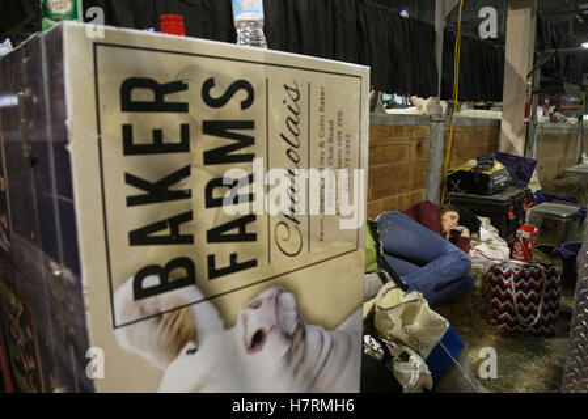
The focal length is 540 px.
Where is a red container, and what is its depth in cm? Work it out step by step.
Position in the image: (524, 242)
Edges: (520, 261), (529, 224)
Apparent size = sqrt((529 - 520)^2 + (261 - 224)^2) = 38 px
True size: about 25.9 cm
Distance = focal length * true size / apparent size = 540 * 25.9 / 38 = 368.1 cm
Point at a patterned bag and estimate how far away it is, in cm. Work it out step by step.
Position in the image: (525, 297)
Edges: (500, 263), (553, 334)
Apparent size = sqrt((553 - 500)^2 + (334 - 263)^2) = 89 px
True size: about 47.9 cm
Distance = focal length * true size / apparent size = 540 * 47.9 / 89 = 290.6 cm
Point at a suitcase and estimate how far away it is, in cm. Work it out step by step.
Position in the image: (499, 208)
Edges: (447, 199), (525, 212)
Apparent size = sqrt((525 - 447)^2 + (212 - 199)^2) = 79 px
True size: about 60.7 cm
Distance = focal length * true size / apparent size = 540 * 60.7 / 79 = 414.9 cm
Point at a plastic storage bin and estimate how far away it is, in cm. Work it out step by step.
Position in the image: (555, 223)
Edges: (527, 216), (579, 228)
Apparent size = sqrt((579 - 527)^2 + (228 - 216)^2) = 53 px
True size: about 41.2 cm
Distance = focal length * true size / apparent size = 540 * 41.2 / 53 = 419.8 cm
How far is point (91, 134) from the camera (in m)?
1.49
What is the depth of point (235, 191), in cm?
164.9
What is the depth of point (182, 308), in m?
1.59
